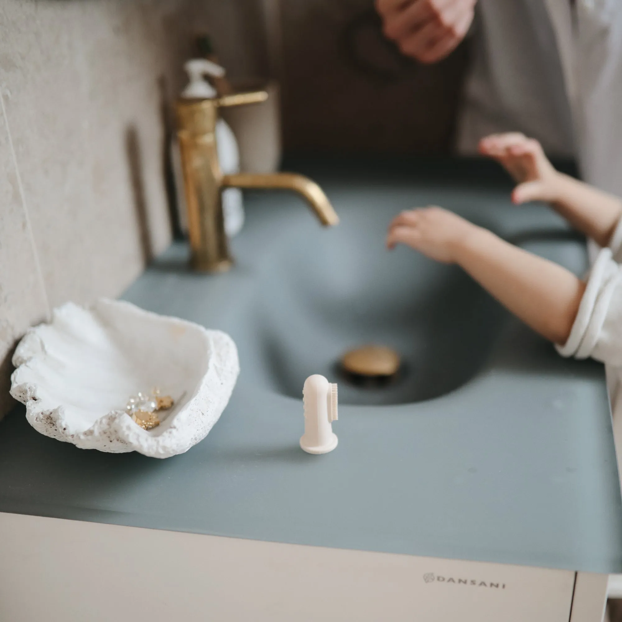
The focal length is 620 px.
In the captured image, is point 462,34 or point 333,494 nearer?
point 333,494

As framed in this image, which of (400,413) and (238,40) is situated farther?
(238,40)

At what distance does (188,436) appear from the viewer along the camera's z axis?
1.55ft

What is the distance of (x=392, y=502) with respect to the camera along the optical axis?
0.47m

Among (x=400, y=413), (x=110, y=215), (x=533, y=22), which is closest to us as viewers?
(x=400, y=413)

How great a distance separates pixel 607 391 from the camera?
60 cm

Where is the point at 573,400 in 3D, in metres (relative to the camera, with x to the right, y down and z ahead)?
(0.25, 0.08, 0.58)

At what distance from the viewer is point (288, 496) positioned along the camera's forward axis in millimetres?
475

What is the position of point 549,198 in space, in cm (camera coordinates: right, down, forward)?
(32, -15, 83)

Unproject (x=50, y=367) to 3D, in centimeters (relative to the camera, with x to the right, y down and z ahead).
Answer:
(-23, 5, 55)

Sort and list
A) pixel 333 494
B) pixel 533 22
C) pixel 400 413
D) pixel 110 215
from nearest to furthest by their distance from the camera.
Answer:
pixel 333 494
pixel 400 413
pixel 110 215
pixel 533 22

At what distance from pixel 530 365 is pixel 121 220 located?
1.66 feet

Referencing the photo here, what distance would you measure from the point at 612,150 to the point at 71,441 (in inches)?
33.7

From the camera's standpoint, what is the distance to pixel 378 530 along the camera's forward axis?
441 millimetres

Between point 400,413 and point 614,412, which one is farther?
point 614,412

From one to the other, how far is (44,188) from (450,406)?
44 cm

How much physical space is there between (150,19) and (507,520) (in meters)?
0.76

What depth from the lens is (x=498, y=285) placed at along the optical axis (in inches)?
26.4

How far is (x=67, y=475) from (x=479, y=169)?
90 cm

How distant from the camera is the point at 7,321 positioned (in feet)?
1.80

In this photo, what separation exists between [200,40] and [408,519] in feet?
2.54

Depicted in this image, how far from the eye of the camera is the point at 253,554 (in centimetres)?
45

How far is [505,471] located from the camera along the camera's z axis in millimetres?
498
